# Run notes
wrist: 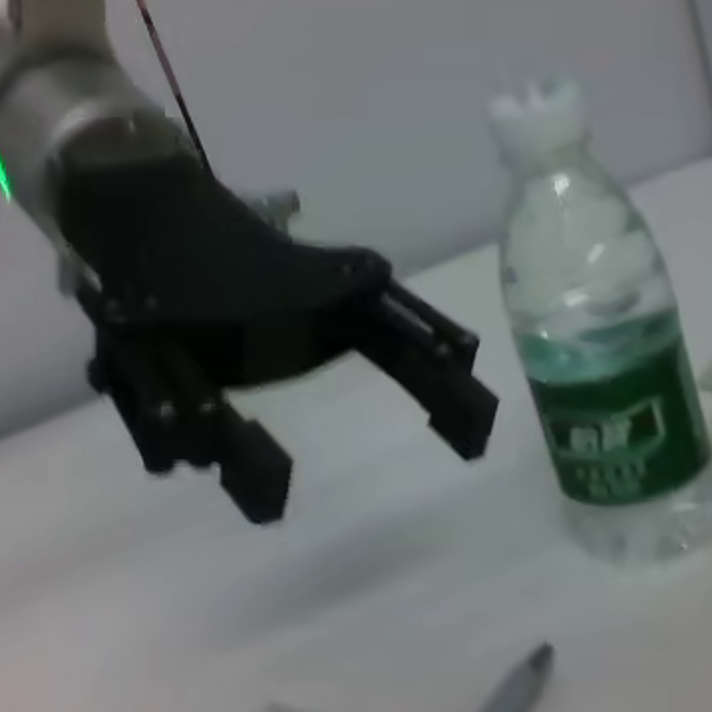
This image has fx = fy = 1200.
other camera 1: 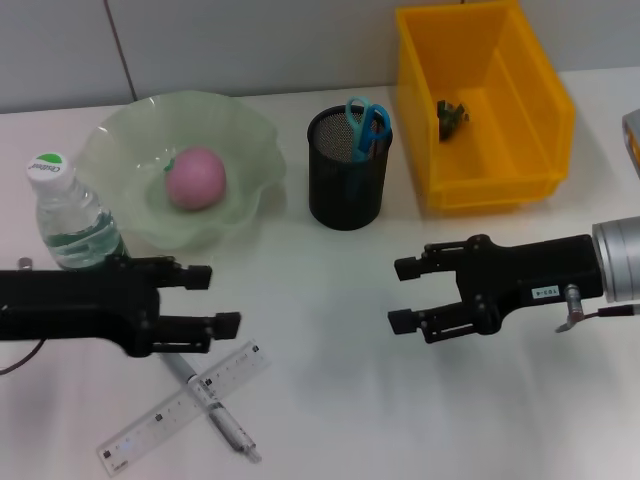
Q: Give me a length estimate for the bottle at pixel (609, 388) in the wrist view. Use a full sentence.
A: The longest measurement of the bottle at pixel (609, 388) in the wrist view is around 17.8 cm.
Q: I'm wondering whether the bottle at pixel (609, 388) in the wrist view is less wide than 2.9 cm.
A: No.
